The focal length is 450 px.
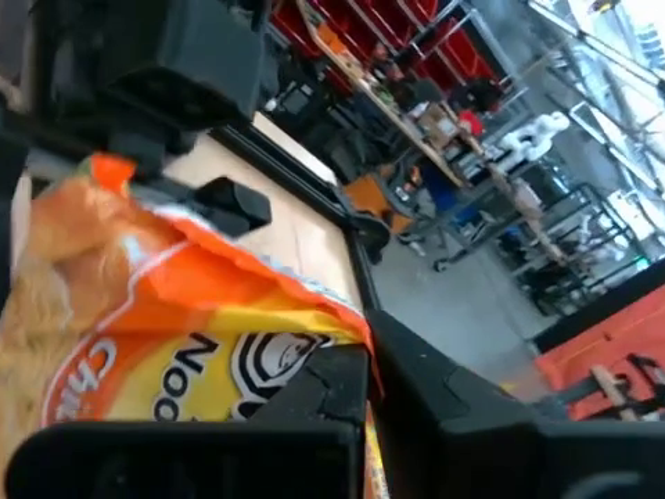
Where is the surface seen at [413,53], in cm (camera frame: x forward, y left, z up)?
(397.3, -71.3, 173.6)

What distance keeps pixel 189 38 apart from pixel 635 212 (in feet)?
17.86

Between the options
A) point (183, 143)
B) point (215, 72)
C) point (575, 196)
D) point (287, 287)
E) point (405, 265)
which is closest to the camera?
point (287, 287)

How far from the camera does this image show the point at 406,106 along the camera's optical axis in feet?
11.39

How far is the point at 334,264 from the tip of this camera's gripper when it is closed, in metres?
0.51

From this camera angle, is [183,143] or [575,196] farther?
[575,196]

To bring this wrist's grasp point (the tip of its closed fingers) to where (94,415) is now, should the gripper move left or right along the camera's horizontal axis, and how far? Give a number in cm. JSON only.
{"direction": "left", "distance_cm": 6.1}

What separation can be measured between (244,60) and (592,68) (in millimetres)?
5392

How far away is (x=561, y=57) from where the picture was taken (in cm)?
458.4

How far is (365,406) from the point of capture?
6.3 centimetres

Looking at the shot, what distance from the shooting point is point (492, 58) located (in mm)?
4261

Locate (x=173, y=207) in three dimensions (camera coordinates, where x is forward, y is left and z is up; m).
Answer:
(0.214, 0.077, 0.021)

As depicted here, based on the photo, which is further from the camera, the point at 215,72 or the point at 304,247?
the point at 304,247

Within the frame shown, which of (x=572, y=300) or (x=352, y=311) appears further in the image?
(x=572, y=300)

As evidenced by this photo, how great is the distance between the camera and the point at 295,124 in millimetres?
2831

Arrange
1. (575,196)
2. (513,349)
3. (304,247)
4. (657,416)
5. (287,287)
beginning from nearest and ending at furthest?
1. (287,287)
2. (304,247)
3. (657,416)
4. (513,349)
5. (575,196)

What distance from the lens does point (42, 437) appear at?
0.03 metres

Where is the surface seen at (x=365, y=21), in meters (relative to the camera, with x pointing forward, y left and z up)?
(3.679, -0.264, 1.877)

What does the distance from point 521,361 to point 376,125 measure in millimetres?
2571

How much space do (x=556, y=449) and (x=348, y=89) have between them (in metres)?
3.22

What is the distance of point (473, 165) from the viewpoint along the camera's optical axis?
3.60 metres

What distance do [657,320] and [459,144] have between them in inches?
81.92

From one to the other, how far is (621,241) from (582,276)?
504 mm

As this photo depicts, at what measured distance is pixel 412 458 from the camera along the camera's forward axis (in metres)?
0.07

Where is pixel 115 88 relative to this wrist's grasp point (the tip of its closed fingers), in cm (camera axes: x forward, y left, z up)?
(5.3, 8.7, 7.9)

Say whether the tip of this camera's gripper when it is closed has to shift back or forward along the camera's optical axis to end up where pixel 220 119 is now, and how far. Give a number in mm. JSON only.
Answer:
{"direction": "forward", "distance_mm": 65}

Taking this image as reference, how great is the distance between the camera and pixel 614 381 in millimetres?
2253
